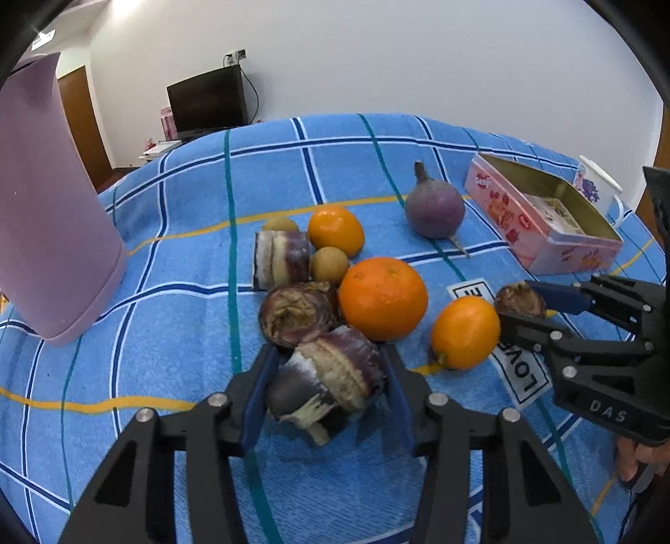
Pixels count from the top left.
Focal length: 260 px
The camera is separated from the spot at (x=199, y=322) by 138 mm.
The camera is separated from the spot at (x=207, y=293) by 154 mm.
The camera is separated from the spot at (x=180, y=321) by 134 mm.
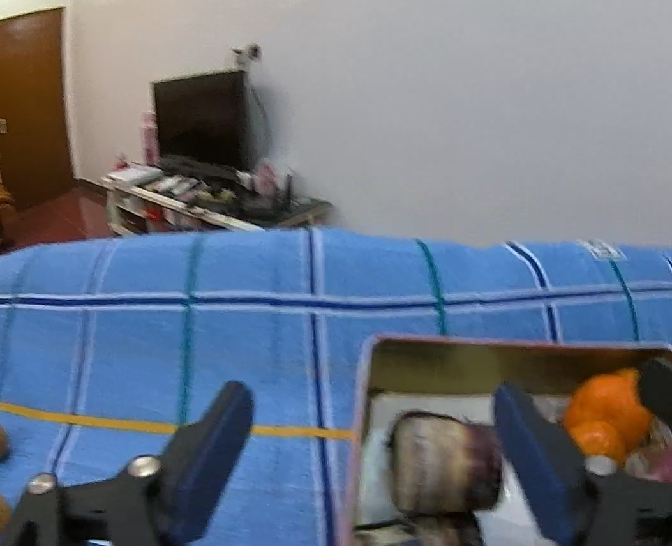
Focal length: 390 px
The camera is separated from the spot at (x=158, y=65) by 1976 mm.
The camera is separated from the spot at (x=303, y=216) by 1443 mm.
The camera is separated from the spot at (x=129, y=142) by 2496 mm.
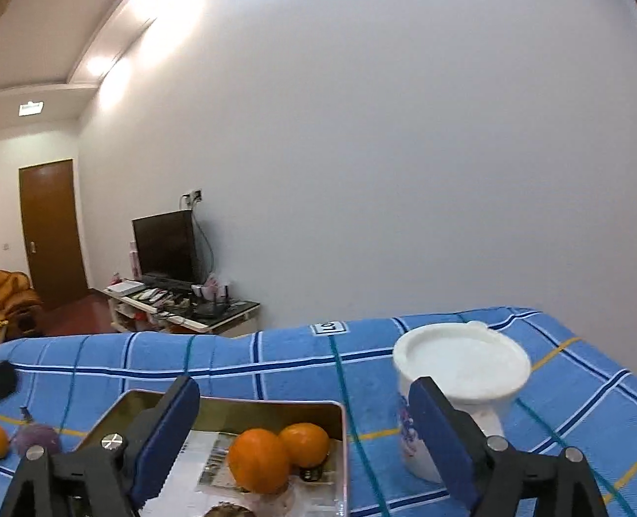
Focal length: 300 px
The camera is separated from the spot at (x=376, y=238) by 1189 mm.
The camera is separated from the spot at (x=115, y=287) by 1971 mm.
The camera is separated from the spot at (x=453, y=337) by 214 mm.
